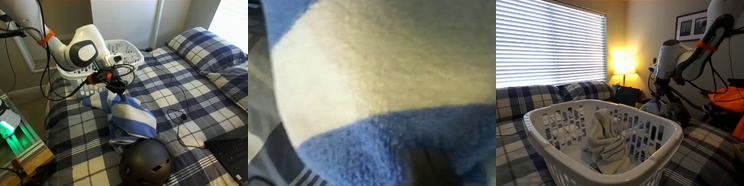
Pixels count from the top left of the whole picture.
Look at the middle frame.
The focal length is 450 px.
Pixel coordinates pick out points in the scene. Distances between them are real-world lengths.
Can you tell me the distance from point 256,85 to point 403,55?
1.175ft

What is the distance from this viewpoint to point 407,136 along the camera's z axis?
0.544 ft

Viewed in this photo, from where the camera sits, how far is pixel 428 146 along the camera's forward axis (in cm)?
16.6

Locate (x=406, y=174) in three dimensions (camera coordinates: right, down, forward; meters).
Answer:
(0.012, 0.028, 0.153)

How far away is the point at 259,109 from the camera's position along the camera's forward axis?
51.5 centimetres

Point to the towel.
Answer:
(429, 42)

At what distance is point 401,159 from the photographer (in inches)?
6.44

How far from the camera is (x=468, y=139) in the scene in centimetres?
16.6

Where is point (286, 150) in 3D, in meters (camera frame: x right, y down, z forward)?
(-0.100, 0.068, 0.517)

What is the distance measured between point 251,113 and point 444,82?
1.284ft

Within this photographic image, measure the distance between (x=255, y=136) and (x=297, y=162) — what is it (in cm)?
6.4

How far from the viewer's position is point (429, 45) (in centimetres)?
17.3

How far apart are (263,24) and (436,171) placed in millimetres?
324

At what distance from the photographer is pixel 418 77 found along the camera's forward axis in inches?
6.70

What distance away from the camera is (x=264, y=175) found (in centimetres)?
54.4
